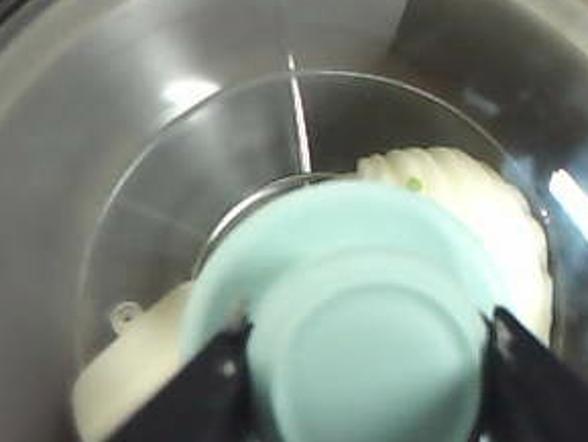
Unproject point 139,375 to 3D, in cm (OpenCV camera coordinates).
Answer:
(-3.1, 3.1, 19.8)

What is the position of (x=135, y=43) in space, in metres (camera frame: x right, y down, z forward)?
(-0.029, -0.032, 0.169)

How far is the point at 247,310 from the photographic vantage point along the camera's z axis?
0.398 feet

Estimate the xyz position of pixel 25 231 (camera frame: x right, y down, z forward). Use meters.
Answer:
(-0.051, 0.002, 0.182)

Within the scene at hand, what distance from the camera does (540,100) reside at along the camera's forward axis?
177 millimetres

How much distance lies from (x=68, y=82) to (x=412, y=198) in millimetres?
75

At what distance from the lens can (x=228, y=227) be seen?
0.201 m

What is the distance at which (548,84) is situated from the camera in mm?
175

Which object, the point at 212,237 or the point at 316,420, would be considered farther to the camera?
the point at 212,237

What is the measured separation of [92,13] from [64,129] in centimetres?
2.4

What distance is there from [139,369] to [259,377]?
0.093 metres

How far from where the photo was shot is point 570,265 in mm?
177

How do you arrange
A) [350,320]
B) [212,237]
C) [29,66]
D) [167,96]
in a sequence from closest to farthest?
[350,320], [29,66], [167,96], [212,237]

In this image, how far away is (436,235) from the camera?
12.0 cm

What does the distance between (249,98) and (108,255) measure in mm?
44

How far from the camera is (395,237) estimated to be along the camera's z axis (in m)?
0.118

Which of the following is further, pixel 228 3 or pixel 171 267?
pixel 171 267

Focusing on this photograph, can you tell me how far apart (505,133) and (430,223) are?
72 millimetres

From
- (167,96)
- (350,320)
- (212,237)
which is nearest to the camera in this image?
(350,320)

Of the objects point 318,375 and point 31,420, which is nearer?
point 318,375

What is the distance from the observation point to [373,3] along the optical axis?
0.175m

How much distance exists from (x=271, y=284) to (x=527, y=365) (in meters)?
0.035

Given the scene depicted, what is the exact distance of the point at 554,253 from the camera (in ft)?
0.586
